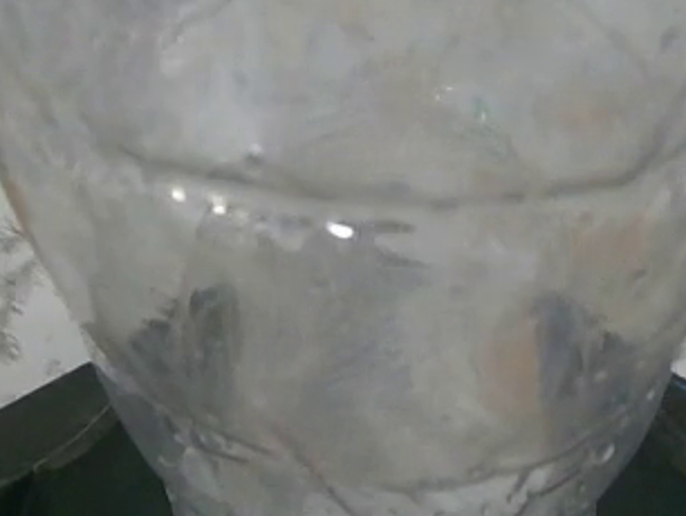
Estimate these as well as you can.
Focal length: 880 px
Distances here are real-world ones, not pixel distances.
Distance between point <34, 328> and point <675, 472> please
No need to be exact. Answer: 223 mm.
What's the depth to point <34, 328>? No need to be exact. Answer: 268 mm.
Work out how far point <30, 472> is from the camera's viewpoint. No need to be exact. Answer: 79 mm.
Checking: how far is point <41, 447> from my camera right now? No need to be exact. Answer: 86 mm.
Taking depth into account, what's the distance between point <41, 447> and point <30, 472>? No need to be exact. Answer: 8 mm.
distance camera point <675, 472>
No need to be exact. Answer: 82 mm.
